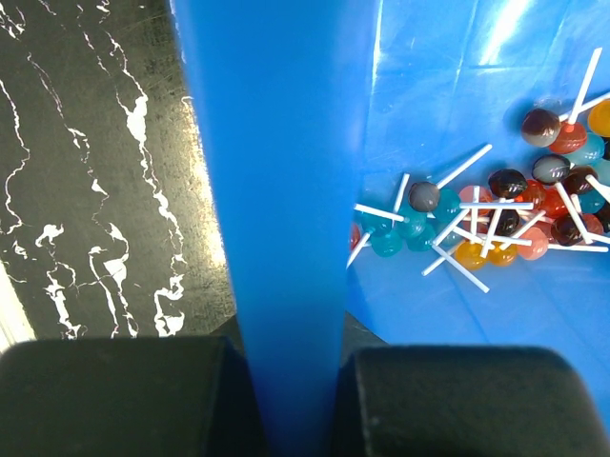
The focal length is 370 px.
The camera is 25cm above the table.
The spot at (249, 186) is 22cm above the table.
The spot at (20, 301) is 0cm above the table.
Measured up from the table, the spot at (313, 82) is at 22cm.
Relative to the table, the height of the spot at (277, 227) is 22cm.
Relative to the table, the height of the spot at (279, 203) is 22cm.
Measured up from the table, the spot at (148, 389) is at 23cm.
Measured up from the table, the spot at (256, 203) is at 22cm.
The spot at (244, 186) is 22cm above the table.
